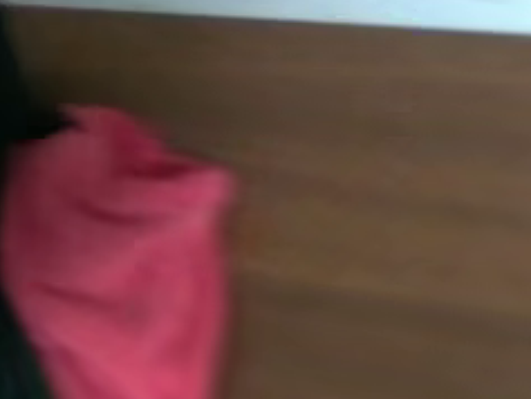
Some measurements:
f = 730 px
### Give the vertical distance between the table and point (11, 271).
5.7 centimeters

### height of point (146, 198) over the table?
4.5 centimeters

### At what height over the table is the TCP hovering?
21.6 centimeters

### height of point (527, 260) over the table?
0.0 centimeters

